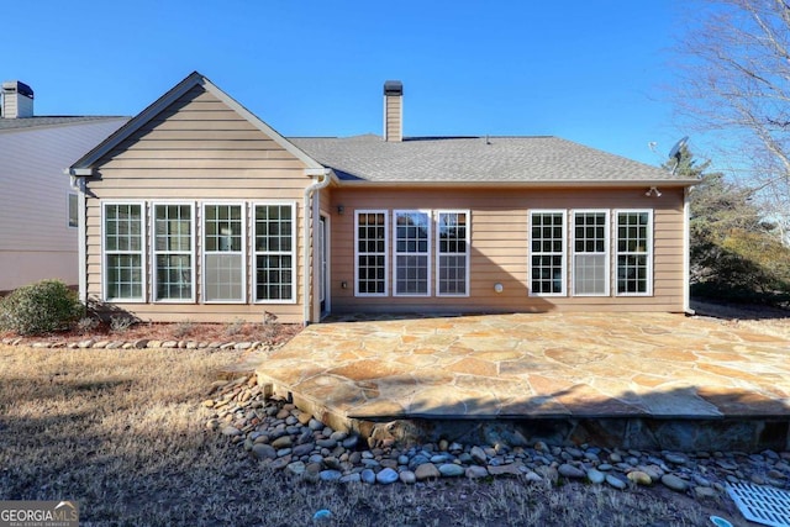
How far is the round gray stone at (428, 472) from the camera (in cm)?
252.9
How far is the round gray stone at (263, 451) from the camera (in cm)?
278.5
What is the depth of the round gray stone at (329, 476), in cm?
252.3
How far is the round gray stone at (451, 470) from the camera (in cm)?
254.9
